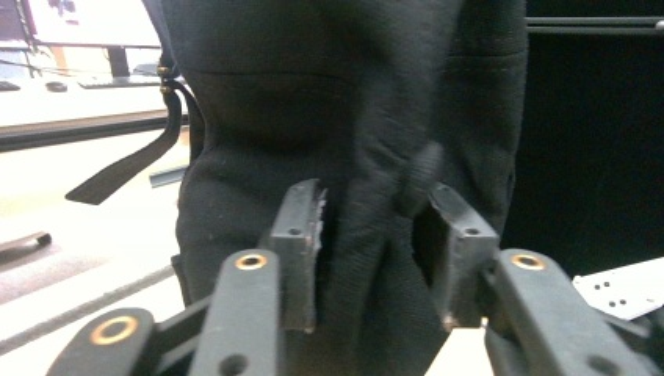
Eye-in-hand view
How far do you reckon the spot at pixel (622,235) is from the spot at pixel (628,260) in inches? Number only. 3.4
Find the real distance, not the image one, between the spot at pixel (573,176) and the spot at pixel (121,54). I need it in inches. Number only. 72.3
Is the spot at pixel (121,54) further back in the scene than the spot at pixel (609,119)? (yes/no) yes
